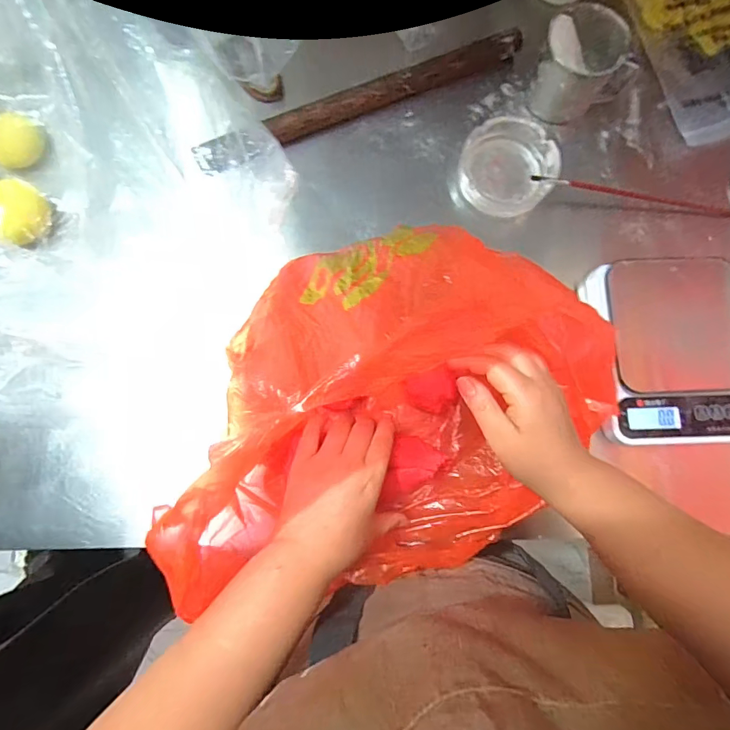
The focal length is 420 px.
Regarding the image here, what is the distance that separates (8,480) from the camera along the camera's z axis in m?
0.430

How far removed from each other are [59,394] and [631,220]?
2.164 feet

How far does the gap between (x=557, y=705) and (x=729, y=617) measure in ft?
0.571

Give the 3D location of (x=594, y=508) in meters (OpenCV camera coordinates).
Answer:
(0.162, 0.101, 0.298)

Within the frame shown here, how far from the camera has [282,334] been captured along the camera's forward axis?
31.8 centimetres

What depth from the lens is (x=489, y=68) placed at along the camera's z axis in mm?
506

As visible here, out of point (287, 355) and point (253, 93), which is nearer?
point (287, 355)

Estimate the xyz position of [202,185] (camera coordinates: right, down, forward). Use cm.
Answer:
(-18.5, -20.5, 48.3)

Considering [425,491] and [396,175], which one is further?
[396,175]

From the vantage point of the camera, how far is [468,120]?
0.500m

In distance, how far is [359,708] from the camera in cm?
18.3

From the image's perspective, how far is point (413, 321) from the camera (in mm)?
249

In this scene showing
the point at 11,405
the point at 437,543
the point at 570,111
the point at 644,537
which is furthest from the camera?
the point at 570,111

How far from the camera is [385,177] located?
0.490 m

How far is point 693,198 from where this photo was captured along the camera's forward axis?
49.5 cm

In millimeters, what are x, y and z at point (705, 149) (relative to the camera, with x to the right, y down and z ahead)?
(393, -249, 488)

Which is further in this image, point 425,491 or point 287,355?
point 425,491

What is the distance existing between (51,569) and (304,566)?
102.4cm

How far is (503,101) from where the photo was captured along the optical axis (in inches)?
19.80

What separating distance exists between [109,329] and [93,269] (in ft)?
0.216

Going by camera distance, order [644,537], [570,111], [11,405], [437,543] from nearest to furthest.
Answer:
[644,537], [437,543], [11,405], [570,111]

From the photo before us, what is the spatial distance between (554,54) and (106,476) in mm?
640

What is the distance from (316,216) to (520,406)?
32.6 centimetres
